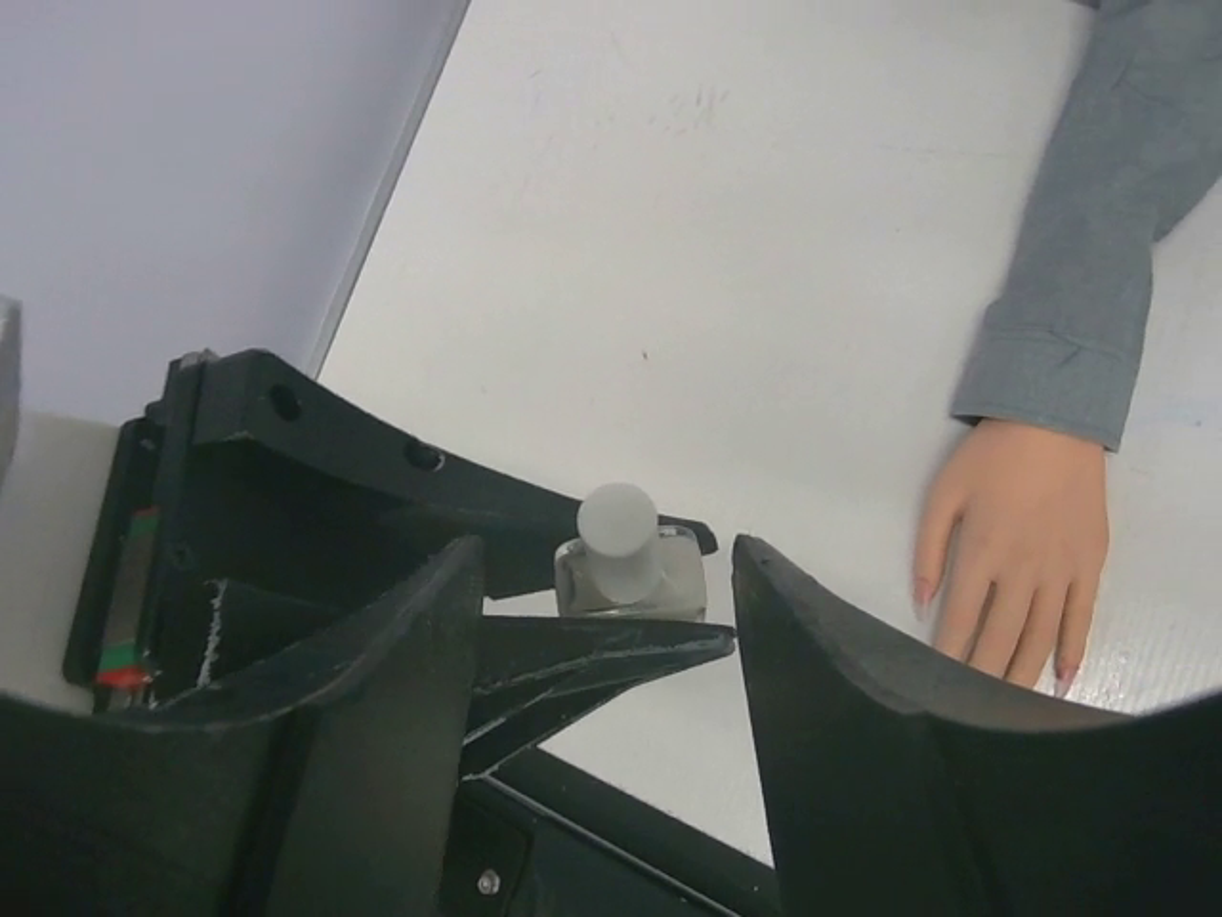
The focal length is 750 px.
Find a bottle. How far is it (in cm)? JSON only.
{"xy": [631, 564], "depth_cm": 15.7}
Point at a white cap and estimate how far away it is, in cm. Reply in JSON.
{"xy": [617, 516], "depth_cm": 14.7}
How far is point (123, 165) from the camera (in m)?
0.547
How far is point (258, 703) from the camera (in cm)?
7.1
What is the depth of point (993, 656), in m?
0.378
